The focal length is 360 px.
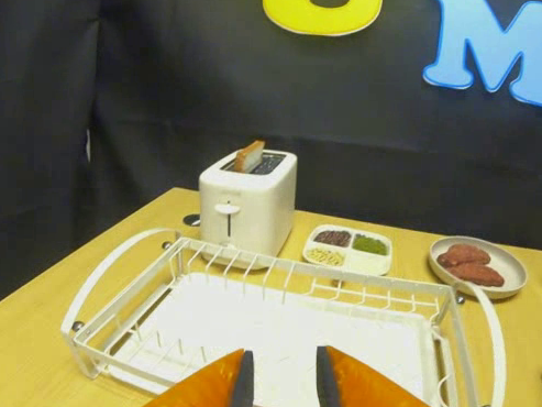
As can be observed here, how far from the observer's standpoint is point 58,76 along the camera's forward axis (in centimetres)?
75.7

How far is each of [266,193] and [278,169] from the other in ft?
0.296

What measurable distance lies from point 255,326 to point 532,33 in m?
0.912

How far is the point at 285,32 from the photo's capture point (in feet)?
2.452

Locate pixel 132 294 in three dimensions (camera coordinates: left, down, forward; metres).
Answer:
(0.154, 0.113, 0.366)

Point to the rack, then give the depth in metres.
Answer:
[280, 328], 0.430 metres

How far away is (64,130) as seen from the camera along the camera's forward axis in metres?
0.832

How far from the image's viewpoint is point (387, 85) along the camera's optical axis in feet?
2.428

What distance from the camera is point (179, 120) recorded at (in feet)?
2.857

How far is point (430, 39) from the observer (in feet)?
2.218

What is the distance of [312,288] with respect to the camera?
0.504 meters

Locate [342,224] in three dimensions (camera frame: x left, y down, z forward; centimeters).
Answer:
(-15.7, 5.4, 78.0)

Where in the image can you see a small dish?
[477,266]

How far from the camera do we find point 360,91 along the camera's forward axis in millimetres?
760

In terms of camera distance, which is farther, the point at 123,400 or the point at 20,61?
the point at 20,61

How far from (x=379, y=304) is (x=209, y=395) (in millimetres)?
433

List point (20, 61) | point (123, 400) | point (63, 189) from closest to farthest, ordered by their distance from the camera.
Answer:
point (123, 400), point (20, 61), point (63, 189)

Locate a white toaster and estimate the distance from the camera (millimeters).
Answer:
(249, 202), 514 millimeters

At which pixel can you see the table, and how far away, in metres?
(17, 372), 0.289 metres

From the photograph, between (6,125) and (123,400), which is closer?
(123,400)

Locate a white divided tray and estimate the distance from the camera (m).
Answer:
[347, 249], 0.646 m

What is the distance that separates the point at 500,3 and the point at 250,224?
2.642ft
